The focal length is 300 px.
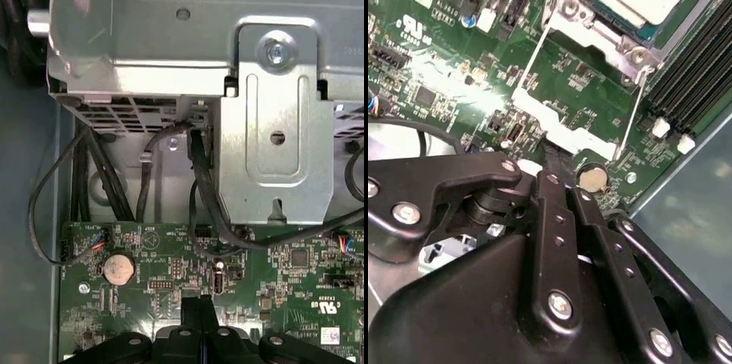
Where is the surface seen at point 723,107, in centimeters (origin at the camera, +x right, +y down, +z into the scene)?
(10.7, -4.6, 19.3)

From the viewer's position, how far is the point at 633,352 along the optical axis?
0.215 feet

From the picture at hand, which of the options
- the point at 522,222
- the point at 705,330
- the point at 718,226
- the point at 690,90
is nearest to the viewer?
the point at 705,330

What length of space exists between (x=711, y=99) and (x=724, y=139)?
0.026 metres

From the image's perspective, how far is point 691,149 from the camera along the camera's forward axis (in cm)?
20.3

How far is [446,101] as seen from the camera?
0.603 feet

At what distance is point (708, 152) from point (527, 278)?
167mm

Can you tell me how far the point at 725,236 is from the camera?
8.76 inches

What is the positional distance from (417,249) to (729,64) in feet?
0.630

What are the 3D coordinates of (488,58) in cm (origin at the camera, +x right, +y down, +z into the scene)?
(-3.6, -7.1, 17.1)

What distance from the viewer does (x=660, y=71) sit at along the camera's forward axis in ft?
0.589

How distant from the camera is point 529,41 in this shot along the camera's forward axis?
0.552 feet

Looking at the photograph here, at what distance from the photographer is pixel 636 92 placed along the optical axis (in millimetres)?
187

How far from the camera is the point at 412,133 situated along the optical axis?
0.207 meters

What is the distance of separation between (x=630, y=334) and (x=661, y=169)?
16.5 cm

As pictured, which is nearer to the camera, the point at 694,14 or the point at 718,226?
the point at 694,14

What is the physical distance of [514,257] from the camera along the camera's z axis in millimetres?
79

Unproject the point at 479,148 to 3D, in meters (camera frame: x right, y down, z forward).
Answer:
(-0.048, -0.023, 0.201)

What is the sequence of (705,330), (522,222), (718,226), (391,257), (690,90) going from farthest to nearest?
1. (718,226)
2. (690,90)
3. (522,222)
4. (705,330)
5. (391,257)

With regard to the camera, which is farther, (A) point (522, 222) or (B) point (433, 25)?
(B) point (433, 25)

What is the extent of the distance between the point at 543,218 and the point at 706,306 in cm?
5.8

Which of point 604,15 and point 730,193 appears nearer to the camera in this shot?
point 604,15

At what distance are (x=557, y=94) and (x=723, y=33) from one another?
0.095m
